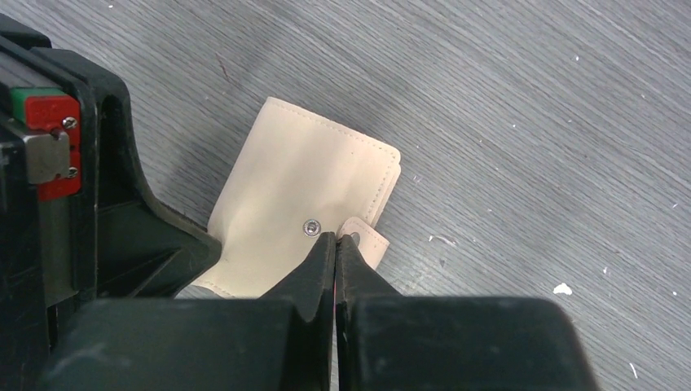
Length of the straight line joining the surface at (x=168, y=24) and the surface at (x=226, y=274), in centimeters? 13.5 cm.
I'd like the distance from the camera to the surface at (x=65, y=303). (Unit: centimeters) 8.4 cm.
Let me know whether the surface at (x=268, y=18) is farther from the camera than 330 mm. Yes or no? No.
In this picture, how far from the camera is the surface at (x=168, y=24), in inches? 7.2 in.
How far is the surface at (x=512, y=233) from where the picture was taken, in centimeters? 19.7 cm.
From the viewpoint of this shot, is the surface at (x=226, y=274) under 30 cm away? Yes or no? Yes.
